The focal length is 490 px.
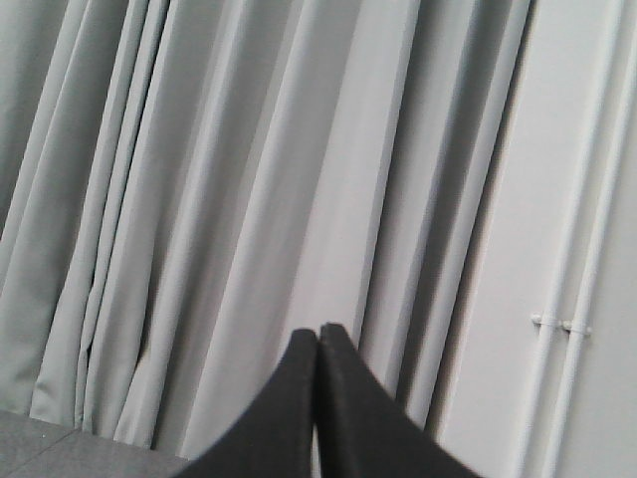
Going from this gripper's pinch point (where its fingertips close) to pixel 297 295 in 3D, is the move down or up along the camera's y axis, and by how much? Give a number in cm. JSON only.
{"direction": "down", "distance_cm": 8.2}

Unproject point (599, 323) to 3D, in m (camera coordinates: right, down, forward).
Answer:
(0.415, 0.142, 0.735)

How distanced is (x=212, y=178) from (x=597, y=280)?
0.61 metres

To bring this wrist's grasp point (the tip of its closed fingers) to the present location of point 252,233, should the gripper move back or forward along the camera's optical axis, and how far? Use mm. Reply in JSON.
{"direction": "forward", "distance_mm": 661}

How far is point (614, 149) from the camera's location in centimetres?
71.8

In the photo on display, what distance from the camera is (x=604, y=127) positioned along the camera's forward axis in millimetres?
735

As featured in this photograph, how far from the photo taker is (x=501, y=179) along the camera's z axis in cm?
78.9

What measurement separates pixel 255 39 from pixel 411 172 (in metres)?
0.34

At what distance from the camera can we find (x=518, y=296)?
75.8cm

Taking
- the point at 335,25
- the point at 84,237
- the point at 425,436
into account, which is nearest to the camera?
the point at 425,436

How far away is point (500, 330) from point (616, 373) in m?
0.18

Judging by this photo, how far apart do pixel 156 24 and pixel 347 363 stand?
835 millimetres

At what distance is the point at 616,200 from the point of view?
729 mm

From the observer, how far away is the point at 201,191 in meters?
0.78

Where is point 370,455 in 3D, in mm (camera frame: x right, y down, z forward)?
(6, 30, 65)

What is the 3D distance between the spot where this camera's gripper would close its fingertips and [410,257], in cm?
69.4

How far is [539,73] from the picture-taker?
78.2cm

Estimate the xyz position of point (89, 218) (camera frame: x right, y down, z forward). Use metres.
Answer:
(-0.368, -0.015, 0.776)

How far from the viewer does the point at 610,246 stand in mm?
732

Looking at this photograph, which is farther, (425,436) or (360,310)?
(360,310)

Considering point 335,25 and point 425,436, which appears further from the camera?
point 335,25

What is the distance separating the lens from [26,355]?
2.583 feet

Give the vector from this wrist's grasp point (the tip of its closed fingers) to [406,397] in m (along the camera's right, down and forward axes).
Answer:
(0.138, 0.247, 0.688)

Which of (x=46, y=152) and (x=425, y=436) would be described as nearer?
(x=425, y=436)

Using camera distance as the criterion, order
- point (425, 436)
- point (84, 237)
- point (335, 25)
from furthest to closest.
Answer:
point (335, 25), point (84, 237), point (425, 436)

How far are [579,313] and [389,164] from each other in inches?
14.14

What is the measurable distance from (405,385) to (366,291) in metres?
0.17
